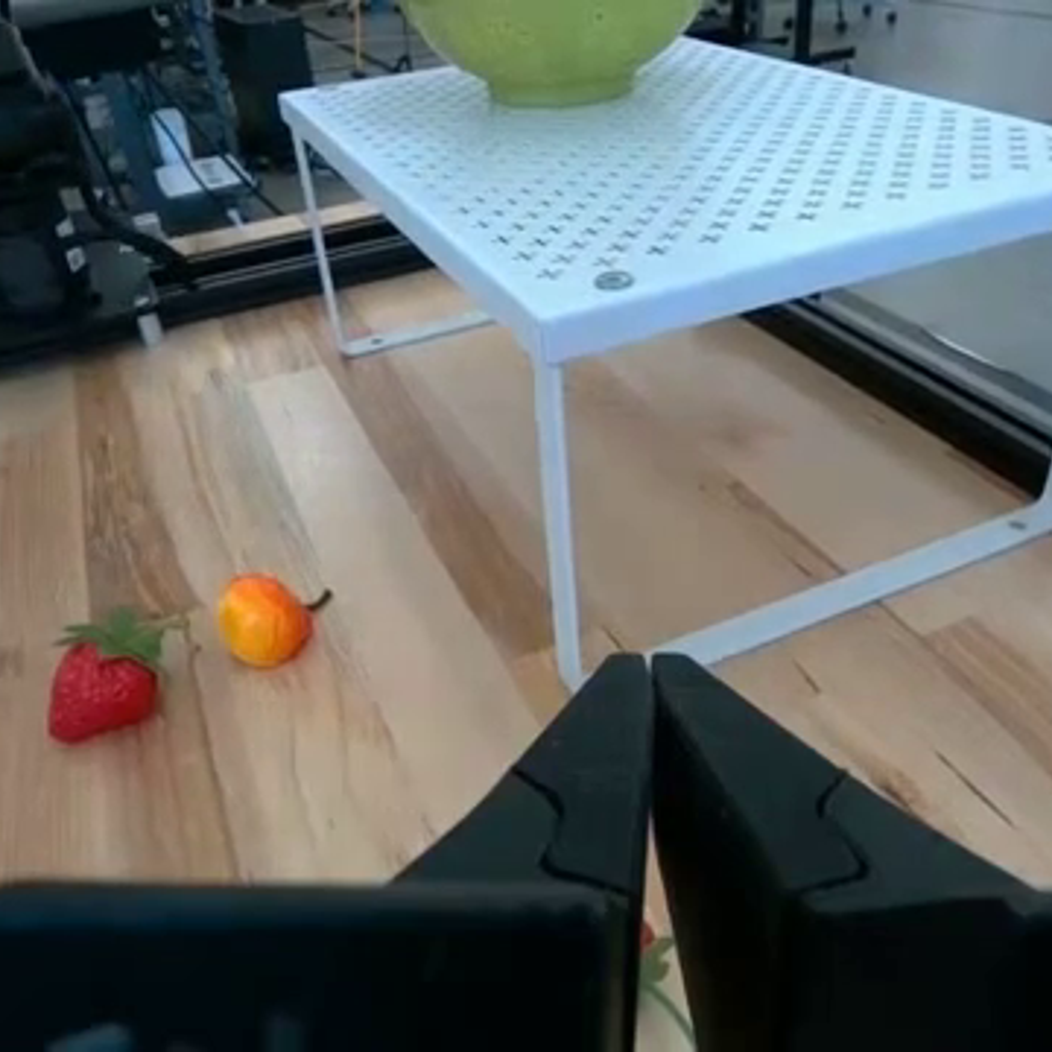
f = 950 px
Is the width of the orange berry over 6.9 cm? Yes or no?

No

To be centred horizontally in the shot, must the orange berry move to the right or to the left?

right

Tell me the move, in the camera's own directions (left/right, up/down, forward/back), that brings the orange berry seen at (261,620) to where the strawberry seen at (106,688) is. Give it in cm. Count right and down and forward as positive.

(-4.3, +1.9, -2.3)

